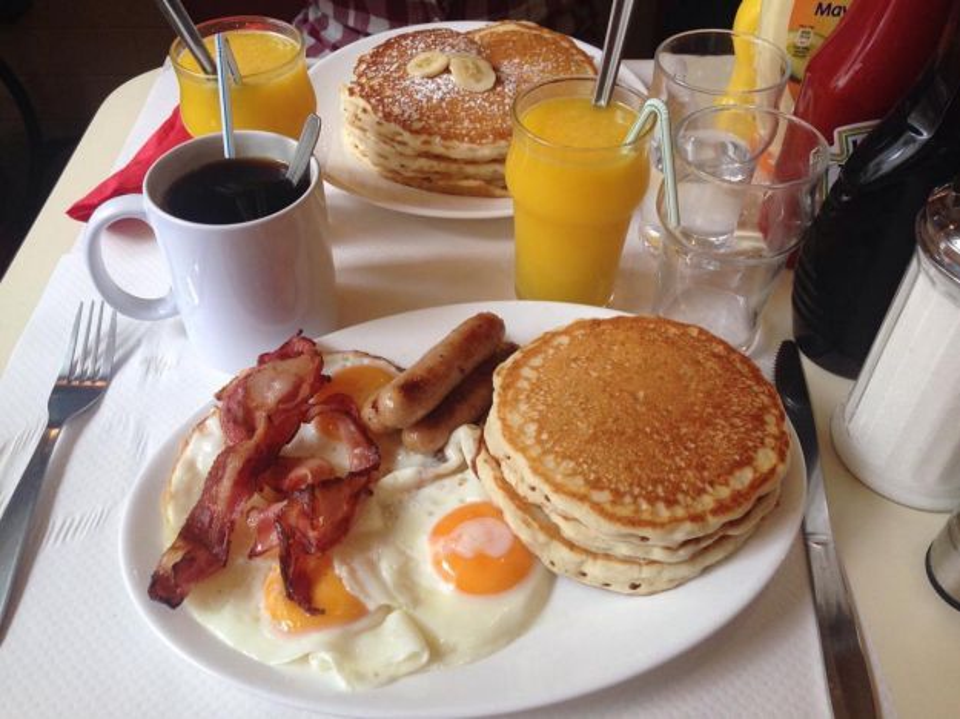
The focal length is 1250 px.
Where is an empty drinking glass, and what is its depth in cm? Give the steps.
Location: (734, 215)
Endpoints: (704, 326), (765, 108)
Size in pixels = sqrt((765 - 704)**2 + (326 - 108)**2) = 226 px
True size ~ 11.1 cm
Depth = focal length * true size / size in pixels = 1250 * 11.1 / 226 = 61.4 cm
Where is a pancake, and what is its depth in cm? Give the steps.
Location: (638, 430)
Endpoints: (493, 409), (788, 449)
Size in pixels = sqrt((788 - 493)**2 + (449 - 409)**2) = 298 px
True size ~ 12.0 cm
Depth = focal length * true size / size in pixels = 1250 * 12.0 / 298 = 50.3 cm
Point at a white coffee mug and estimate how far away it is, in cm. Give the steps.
Location: (229, 260)
Endpoints: (100, 208), (334, 306)
Size in pixels = sqrt((334 - 100)**2 + (306 - 208)**2) = 254 px
True size ~ 11.5 cm
Depth = focal length * true size / size in pixels = 1250 * 11.5 / 254 = 56.6 cm
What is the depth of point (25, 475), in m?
0.541
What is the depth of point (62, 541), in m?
0.527
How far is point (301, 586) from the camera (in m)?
0.488
